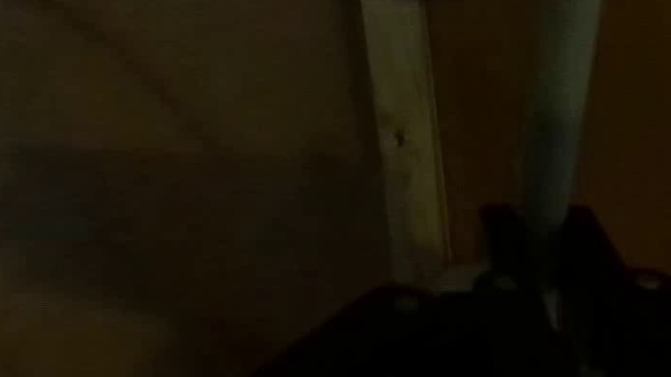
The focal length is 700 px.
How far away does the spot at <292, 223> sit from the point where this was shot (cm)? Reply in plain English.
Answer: The spot at <292, 223> appears at a camera distance of 28.9 centimeters.
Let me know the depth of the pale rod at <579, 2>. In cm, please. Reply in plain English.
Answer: The pale rod at <579, 2> is at a depth of 12.6 centimeters.
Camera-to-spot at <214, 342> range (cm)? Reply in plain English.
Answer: The spot at <214, 342> sits 26.6 centimeters from the camera.
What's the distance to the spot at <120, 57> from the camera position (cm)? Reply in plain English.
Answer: Seen from the camera, the spot at <120, 57> lies at a depth of 23.7 centimeters.
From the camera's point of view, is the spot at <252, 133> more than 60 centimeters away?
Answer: No
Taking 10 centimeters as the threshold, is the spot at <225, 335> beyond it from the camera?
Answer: Yes
